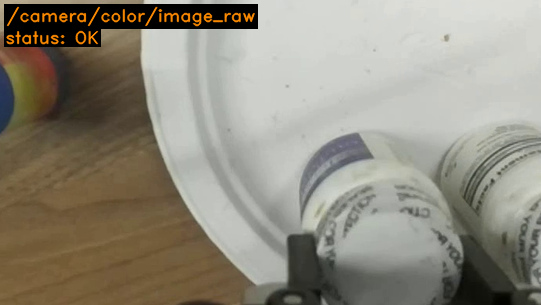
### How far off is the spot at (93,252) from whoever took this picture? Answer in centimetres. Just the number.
24.7

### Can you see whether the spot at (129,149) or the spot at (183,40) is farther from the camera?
spot at (129,149)

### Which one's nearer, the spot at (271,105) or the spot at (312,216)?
spot at (312,216)

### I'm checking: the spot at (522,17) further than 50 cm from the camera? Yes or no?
no

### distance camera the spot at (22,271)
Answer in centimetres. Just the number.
25.0

